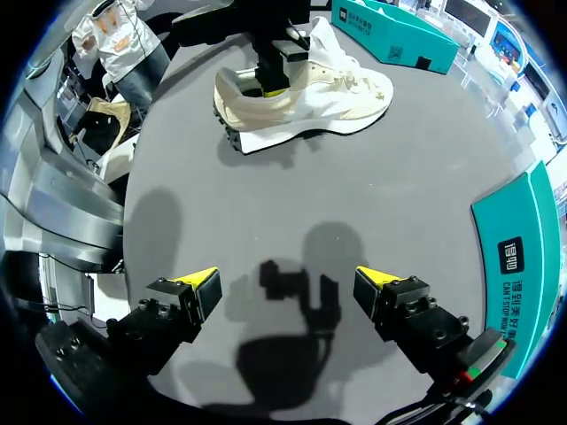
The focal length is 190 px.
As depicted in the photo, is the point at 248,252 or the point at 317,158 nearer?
the point at 248,252

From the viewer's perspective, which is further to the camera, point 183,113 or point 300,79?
point 183,113

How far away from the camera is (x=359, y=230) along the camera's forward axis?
221mm

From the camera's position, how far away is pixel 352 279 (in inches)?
7.97

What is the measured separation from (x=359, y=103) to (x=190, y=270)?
13.06 inches

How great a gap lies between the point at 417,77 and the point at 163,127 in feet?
2.070

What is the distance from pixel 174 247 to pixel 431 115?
0.531 metres

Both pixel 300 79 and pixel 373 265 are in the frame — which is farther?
pixel 373 265

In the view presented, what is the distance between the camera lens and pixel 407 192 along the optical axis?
0.231 metres

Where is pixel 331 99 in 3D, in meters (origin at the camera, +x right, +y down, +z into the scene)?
(0.057, -0.136, 0.213)

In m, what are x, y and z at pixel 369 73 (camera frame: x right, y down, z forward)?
(0.131, -0.209, 0.225)

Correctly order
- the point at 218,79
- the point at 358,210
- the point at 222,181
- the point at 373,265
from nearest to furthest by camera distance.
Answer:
the point at 218,79
the point at 373,265
the point at 358,210
the point at 222,181

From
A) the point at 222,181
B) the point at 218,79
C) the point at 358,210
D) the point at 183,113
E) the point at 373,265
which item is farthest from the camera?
the point at 183,113

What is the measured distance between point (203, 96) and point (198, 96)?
1.6 cm

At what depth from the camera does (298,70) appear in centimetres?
16.9

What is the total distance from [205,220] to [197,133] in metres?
0.165

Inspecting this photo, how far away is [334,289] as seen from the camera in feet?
0.658

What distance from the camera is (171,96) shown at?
1.137ft

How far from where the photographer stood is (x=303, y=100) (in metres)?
0.202

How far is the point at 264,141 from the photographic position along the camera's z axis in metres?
0.253

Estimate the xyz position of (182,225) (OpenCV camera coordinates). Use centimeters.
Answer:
(-15.2, 3.1, 23.9)

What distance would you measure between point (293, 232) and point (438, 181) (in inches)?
9.70

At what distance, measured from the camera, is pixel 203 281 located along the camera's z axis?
86 mm
